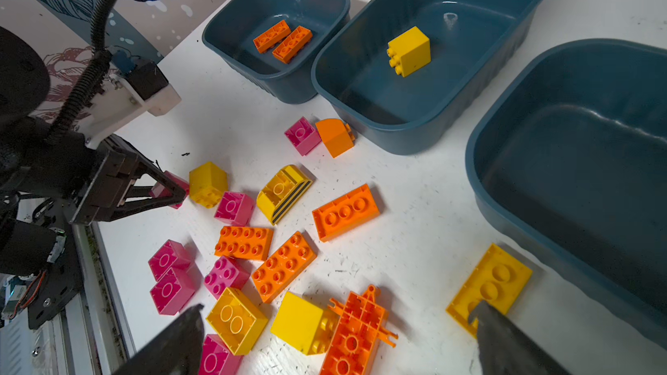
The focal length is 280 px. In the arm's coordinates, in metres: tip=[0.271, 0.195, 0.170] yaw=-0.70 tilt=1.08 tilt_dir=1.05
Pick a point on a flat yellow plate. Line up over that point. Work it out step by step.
Flat yellow plate: at (491, 288)
Where the gripper would land: (401, 337)
Offset right in the picture ≈ 0.073 m
Offset up in the picture ≈ 0.028 m
Picture right, in the arm's axes = (cos(yaw), sin(yaw)) = (cos(-0.70), sin(-0.70)) = (0.765, -0.644)
Picture up, in the arm's axes = (-sin(yaw), cos(yaw)) = (0.644, 0.765)
Move = offset right × picture right + offset up × picture up = 0.073 × (0.765, -0.644) + 0.028 × (0.644, 0.765) = (0.074, -0.026) m
Target = tip + move = (0.271, 0.195) + (0.074, -0.026) = (0.345, 0.169) m
Length of the move = √(0.074² + (-0.026)²) = 0.078 m
Lined up to begin with (within 0.02 m)? 0.078 ≥ 0.02, so no
